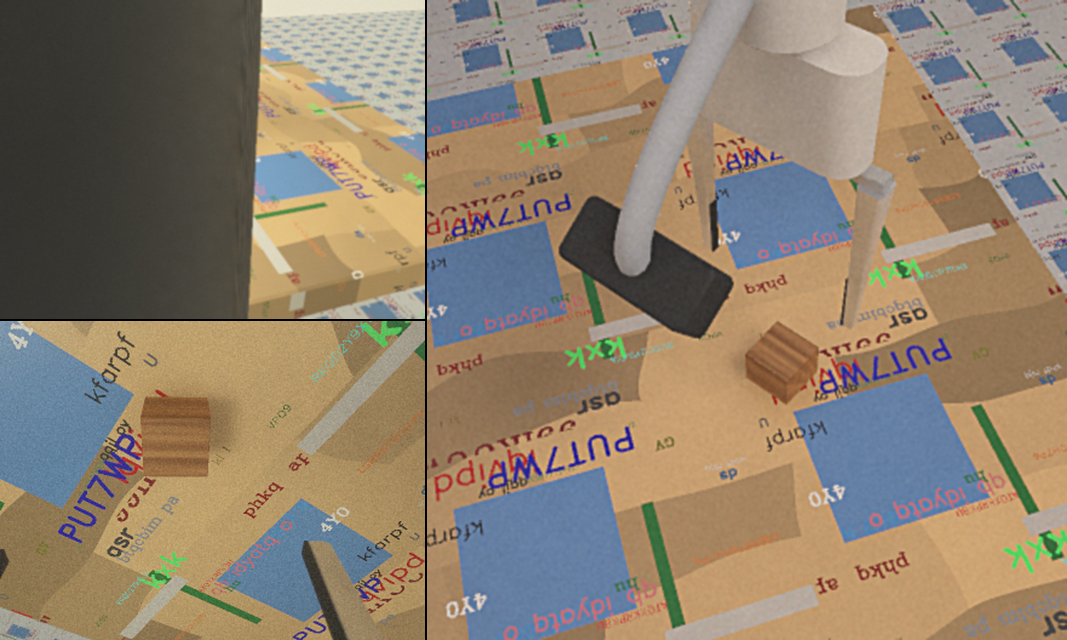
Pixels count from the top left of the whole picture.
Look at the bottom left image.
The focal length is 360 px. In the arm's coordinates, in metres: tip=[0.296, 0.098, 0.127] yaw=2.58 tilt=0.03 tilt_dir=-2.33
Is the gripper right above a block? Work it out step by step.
Block: pixel (176, 436)
Where the gripper would land: (165, 430)
Offset right in the picture ≈ 0.005 m
Offset up in the picture ≈ -0.004 m
Picture right, in the arm's axes = (cos(yaw), sin(yaw)) = (cos(2.58), sin(2.58)) = (-0.846, 0.533)
Picture up, in the arm's axes = (-sin(yaw), cos(yaw)) = (-0.533, -0.846)
Move = offset right · picture right + offset up · picture up = 0.005 · (-0.846, 0.533) + (-0.004) · (-0.533, -0.846) = (-0.002, 0.006) m
Target = tip + move = (0.296, 0.098) + (-0.002, 0.006) = (0.294, 0.104) m
Distance to move = √((-0.002)² + 0.006²) = 0.006 m
Lined up (within 0.02 m)? 0.006 < 0.02, so yes
